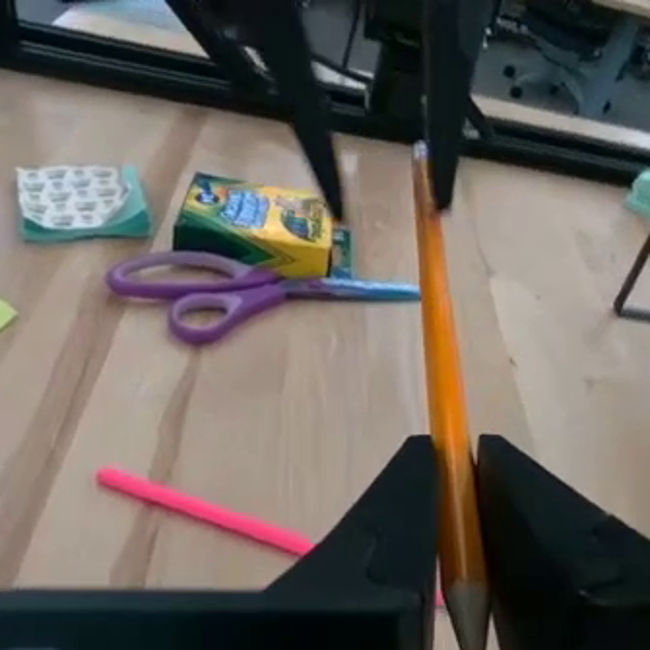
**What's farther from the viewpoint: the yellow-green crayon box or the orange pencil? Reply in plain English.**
I'd go with the yellow-green crayon box.

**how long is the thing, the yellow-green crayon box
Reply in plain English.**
I make the yellow-green crayon box about 12.2cm.

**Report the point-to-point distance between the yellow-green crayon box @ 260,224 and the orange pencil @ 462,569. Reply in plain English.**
roughly 34.5cm

